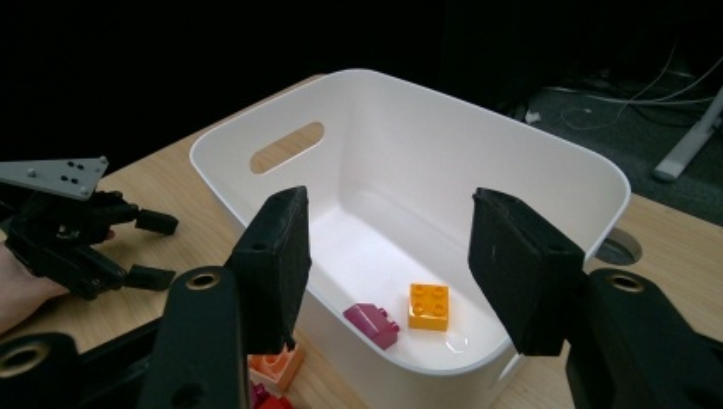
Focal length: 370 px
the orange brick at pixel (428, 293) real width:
2.9 cm
